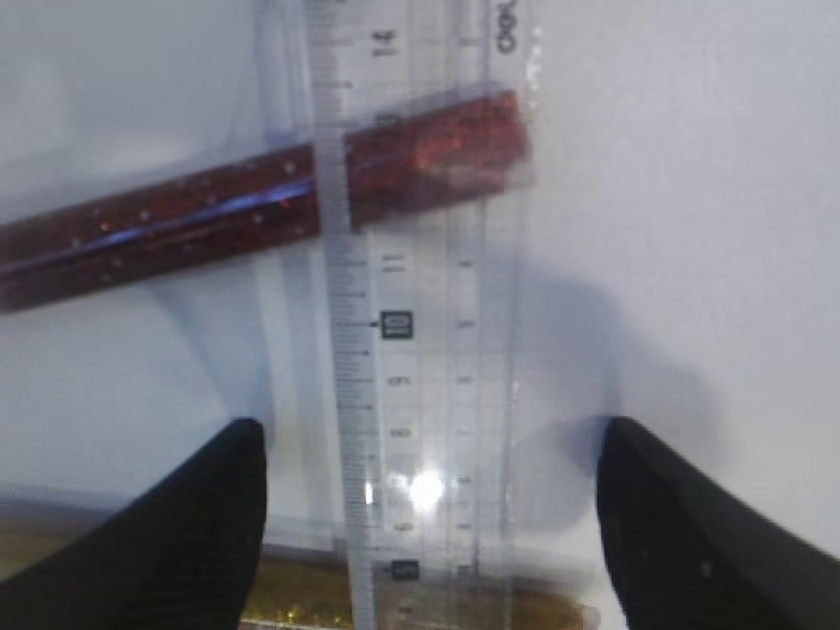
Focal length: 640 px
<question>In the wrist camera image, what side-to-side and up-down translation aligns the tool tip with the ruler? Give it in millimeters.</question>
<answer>Left: 2 millimeters / up: 37 millimeters.</answer>
